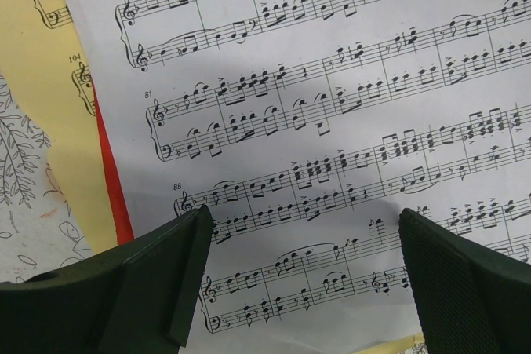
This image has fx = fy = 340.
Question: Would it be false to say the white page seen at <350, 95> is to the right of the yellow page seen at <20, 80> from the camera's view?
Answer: no

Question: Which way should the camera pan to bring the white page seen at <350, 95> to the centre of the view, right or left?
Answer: right

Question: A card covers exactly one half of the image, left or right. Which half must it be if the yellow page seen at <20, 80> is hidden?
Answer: left

